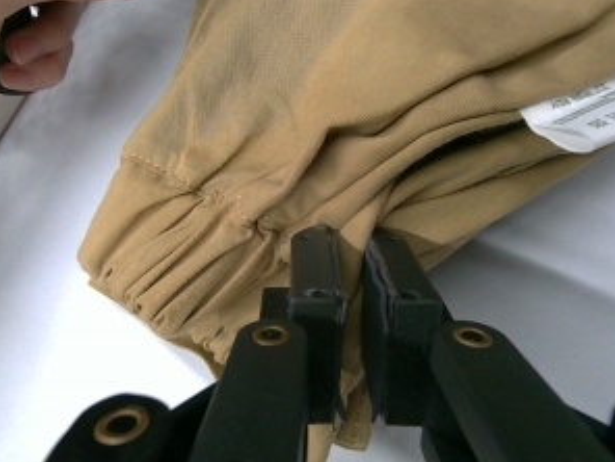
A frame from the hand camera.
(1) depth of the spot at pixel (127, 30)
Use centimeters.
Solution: 24.4
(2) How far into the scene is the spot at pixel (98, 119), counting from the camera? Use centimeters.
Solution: 22.8
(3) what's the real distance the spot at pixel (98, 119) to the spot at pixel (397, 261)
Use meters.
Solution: 0.200
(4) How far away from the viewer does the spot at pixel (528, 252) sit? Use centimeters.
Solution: 11.9
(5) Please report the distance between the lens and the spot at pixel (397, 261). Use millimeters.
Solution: 84
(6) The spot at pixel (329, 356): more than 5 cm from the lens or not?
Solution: Yes
